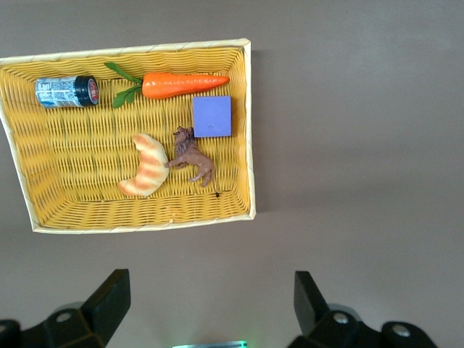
1. Give me the signed offset of the toy carrot from the camera along each of the axes x right, y down, z forward, in cm.
(-12.4, -14.5, 45.0)
